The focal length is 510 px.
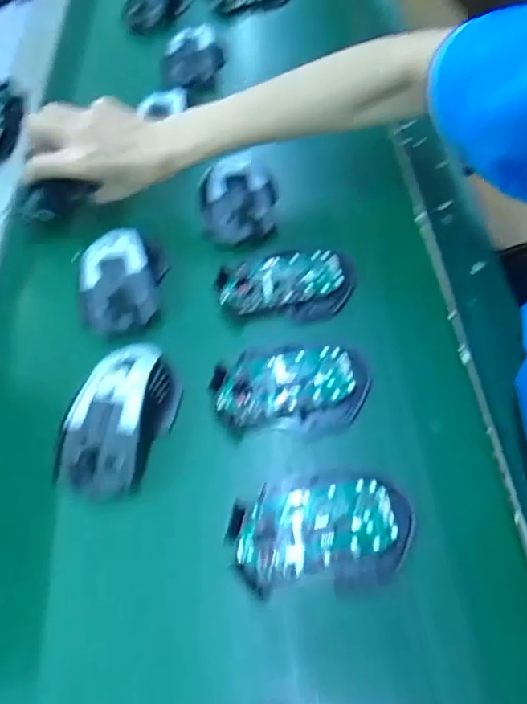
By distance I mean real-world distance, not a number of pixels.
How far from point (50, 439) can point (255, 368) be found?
216 millimetres

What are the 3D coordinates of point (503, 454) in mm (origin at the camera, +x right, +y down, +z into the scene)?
(166, 71, 356)

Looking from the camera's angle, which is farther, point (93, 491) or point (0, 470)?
point (0, 470)

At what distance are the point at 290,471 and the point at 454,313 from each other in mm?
188

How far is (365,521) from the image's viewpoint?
0.332 metres

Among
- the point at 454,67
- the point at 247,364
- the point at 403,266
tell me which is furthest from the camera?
the point at 403,266

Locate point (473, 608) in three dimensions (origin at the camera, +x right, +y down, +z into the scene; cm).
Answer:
(13.2, 16.0, 32.7)

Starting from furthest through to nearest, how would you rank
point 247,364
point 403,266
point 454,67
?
point 403,266
point 247,364
point 454,67

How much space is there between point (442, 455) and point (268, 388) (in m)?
0.130

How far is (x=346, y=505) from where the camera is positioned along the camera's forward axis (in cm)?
33.8

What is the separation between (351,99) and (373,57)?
33mm

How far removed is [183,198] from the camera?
0.506 meters

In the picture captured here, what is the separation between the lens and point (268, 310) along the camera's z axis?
16.69 inches

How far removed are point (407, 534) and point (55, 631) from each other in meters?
0.295

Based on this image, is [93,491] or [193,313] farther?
[193,313]

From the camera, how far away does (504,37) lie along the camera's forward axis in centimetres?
29.6

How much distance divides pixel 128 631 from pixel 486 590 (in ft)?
0.937

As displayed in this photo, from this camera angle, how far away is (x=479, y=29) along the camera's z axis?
0.314 m

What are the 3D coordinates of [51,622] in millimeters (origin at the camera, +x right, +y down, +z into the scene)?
(-171, 217, 427)

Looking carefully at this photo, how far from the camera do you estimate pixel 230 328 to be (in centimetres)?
42.0

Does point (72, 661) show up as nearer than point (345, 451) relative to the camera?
No

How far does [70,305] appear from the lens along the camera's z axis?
47.5 centimetres

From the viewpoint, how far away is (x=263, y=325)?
1.387ft
